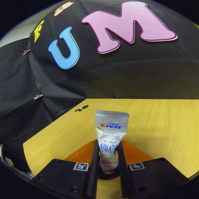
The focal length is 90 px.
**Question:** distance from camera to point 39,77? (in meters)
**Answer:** 0.763

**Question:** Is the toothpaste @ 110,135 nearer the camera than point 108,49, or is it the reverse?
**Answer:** toothpaste @ 110,135

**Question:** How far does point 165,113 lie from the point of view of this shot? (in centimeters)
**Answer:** 28.8

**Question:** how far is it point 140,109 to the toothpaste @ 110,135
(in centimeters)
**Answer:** 31.6

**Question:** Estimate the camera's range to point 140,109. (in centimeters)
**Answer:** 38.4

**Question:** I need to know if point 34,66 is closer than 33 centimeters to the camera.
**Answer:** no

